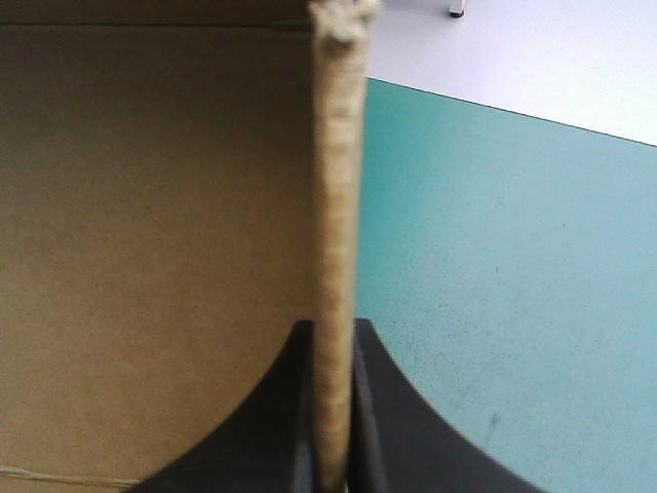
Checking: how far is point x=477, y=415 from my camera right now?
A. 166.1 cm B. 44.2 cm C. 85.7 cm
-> B. 44.2 cm
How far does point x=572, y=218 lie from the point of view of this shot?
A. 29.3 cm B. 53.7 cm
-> B. 53.7 cm
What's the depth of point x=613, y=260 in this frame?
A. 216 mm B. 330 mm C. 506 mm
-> C. 506 mm
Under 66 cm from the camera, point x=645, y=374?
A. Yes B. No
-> A. Yes
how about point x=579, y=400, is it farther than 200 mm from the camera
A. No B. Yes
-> B. Yes
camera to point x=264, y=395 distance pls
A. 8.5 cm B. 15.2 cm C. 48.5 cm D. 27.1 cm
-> A. 8.5 cm
